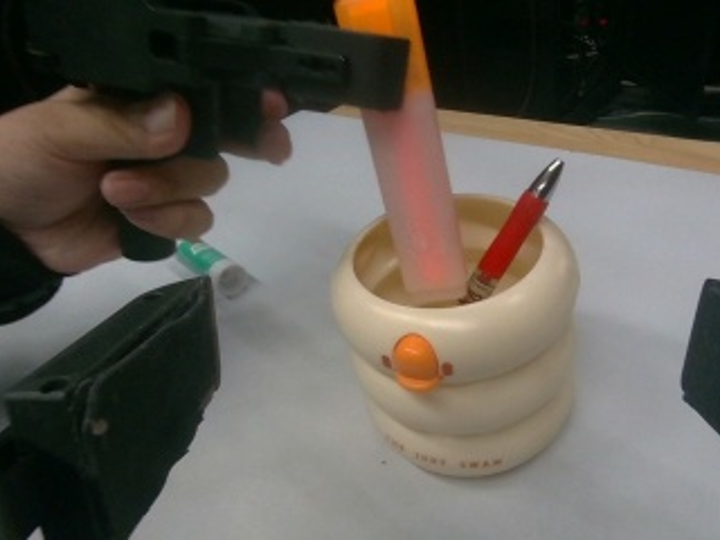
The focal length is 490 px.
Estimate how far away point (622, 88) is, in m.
2.007
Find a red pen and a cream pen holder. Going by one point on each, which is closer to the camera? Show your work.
Red pen: at (527, 210), depth ≈ 19.4 cm
Cream pen holder: at (462, 365), depth ≈ 16.9 cm
Depths: 16.9 < 19.4
Closer: cream pen holder
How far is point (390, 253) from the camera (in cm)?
23.7
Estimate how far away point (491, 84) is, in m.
1.598
